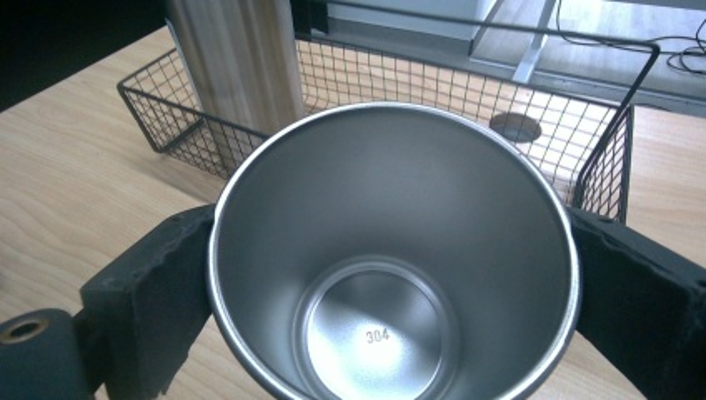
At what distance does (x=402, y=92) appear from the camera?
414mm

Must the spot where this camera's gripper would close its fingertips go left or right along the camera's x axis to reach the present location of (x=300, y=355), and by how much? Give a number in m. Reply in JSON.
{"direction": "left", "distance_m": 0.024}

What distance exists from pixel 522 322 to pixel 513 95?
14.48 inches

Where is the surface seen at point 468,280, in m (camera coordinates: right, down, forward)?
(0.035, 0.024, 0.108)

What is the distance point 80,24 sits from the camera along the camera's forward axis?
2.903 feet

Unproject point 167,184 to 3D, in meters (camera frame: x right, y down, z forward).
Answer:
(-0.171, -0.014, 0.334)

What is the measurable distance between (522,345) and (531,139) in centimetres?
31.1

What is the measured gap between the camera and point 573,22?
1848 mm

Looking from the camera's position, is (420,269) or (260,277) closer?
(260,277)

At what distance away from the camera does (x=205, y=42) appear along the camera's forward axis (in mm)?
238

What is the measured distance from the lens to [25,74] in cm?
82.1

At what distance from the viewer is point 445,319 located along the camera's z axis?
0.11 metres

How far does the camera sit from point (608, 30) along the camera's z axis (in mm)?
1774

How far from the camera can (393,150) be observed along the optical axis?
0.11m

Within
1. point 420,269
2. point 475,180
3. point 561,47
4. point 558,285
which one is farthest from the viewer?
point 561,47

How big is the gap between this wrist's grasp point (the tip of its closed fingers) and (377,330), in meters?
0.04

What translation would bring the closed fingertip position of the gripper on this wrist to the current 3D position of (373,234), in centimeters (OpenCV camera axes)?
(-0.2, 0.5, 1.2)

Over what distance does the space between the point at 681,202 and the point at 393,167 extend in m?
0.31

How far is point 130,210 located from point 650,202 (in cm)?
43.4

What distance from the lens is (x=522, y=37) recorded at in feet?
5.74

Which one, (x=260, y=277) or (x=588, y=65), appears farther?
(x=588, y=65)

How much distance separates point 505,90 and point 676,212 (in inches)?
7.84

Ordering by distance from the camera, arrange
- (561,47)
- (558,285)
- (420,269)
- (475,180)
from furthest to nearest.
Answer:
(561,47), (420,269), (475,180), (558,285)

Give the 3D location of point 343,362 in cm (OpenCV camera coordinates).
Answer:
(-0.3, 4.8, 10.7)

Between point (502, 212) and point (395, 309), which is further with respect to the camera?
point (395, 309)

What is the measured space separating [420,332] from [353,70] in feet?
1.29

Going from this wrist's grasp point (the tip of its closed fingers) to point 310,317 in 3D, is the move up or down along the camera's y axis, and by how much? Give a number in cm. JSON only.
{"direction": "down", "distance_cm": 3.2}
